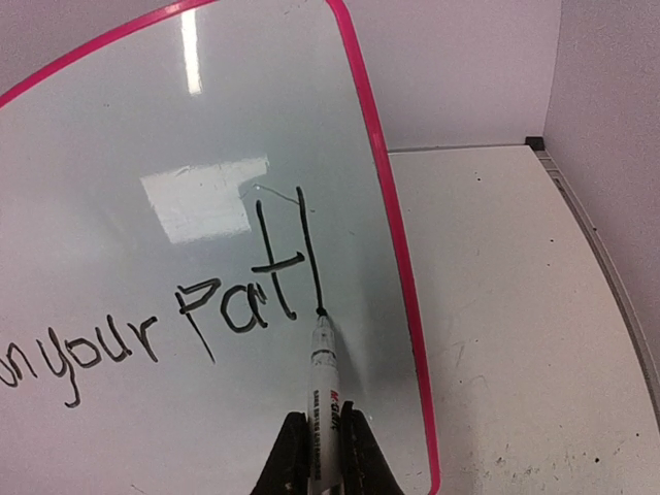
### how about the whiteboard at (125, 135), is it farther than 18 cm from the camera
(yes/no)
no

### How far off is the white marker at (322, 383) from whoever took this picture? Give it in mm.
104 mm

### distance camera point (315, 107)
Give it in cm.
12.7 cm

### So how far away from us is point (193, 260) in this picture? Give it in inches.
5.5 in

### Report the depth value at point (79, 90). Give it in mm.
115 mm

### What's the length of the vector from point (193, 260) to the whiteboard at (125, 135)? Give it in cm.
5.9 cm

